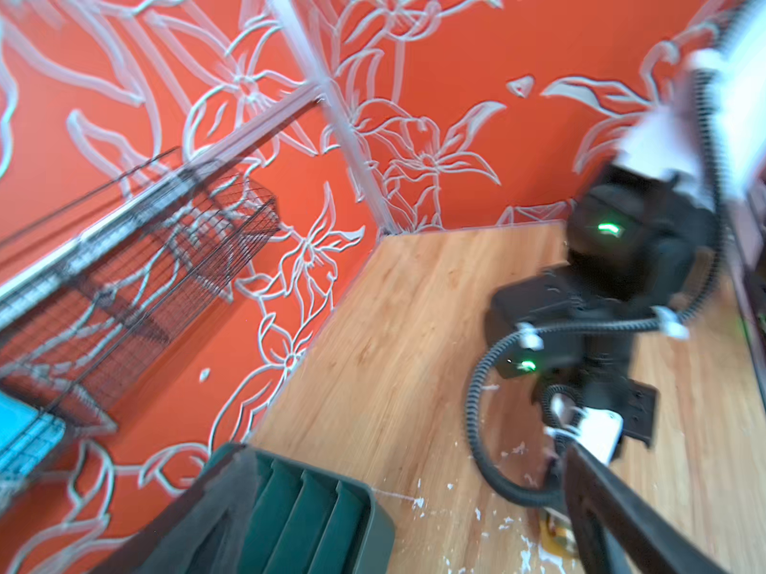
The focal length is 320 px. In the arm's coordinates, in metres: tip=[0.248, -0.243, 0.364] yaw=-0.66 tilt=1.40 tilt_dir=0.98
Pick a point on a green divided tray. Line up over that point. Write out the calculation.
Green divided tray: at (323, 529)
Spot straight below the gripper: below the image
Offset right in the image ≈ -0.243 m
Offset up in the image ≈ 0.100 m
Image right, in the arm's axes = (cos(yaw), sin(yaw)) = (cos(-0.66), sin(-0.66)) = (0.790, -0.613)
Image up, in the arm's axes = (-sin(yaw), cos(yaw)) = (0.613, 0.790)
Move = offset right × image right + offset up × image up = -0.243 × (0.790, -0.613) + 0.100 × (0.613, 0.790) = (-0.131, 0.228) m
Goal = tip + move = (0.248, -0.243) + (-0.131, 0.228) = (0.117, -0.015) m
Length of the move = √((-0.131)² + 0.228²) = 0.263 m
Lined up to begin with (within 0.02 m)? 0.263 ≥ 0.02, so no
